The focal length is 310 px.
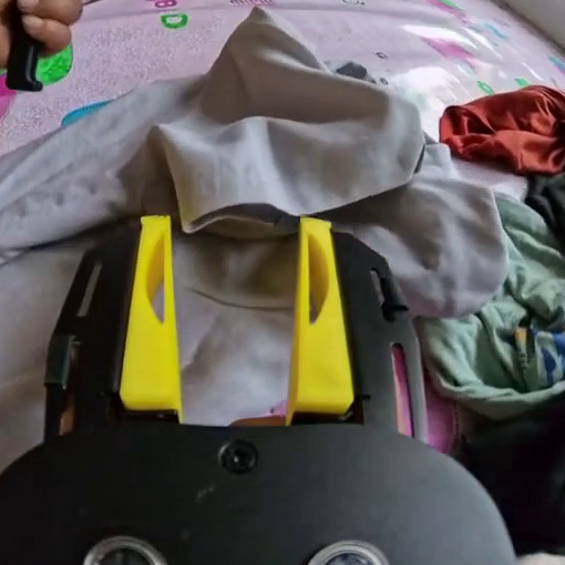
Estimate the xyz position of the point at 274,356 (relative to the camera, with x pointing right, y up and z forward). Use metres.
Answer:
(-0.004, -0.040, 0.171)

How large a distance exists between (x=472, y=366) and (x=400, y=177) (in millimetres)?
146

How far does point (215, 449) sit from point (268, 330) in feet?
0.410

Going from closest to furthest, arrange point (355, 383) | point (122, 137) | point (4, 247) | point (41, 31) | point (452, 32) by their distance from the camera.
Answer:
point (355, 383)
point (41, 31)
point (4, 247)
point (122, 137)
point (452, 32)

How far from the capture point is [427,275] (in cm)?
15.5

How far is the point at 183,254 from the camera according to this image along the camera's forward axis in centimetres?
18.3

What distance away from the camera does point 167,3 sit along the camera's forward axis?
33.5cm

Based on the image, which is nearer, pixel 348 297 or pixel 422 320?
pixel 348 297

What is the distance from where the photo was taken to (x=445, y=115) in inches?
12.44

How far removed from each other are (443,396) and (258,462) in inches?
7.64

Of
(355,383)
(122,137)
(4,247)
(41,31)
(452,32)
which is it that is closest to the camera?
(355,383)

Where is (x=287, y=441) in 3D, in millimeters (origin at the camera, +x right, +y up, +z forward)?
(2, -29, 55)

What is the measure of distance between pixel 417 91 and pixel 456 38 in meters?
0.358

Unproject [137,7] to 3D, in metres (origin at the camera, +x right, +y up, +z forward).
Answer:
(-0.218, 0.426, 0.322)

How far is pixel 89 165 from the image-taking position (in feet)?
0.627

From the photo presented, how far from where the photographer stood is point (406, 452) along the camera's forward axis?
5.5 cm

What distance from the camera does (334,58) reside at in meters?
0.326

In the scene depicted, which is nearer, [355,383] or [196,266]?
[355,383]

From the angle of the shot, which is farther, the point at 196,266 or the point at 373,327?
the point at 196,266

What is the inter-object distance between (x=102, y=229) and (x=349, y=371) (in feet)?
0.603

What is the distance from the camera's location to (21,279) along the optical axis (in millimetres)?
158

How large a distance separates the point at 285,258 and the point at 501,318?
0.173 metres

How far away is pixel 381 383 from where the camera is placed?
2.81 inches
